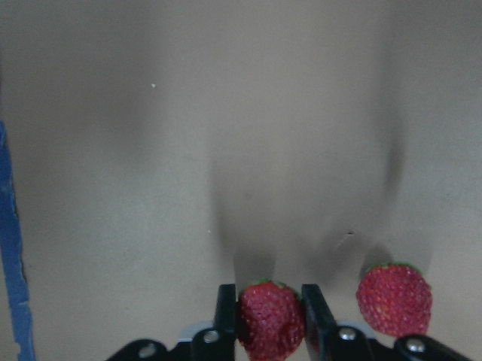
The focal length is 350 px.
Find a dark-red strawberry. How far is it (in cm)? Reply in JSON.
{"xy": [394, 295], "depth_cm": 14.3}
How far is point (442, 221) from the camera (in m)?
0.162
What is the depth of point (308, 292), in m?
0.147
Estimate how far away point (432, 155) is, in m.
0.152
